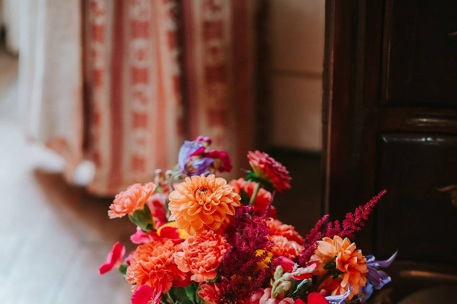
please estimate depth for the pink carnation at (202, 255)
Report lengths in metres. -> 0.953 metres.
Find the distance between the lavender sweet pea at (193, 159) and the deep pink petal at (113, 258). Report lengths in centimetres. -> 16.5 centimetres.
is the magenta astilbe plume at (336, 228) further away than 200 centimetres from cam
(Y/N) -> N.
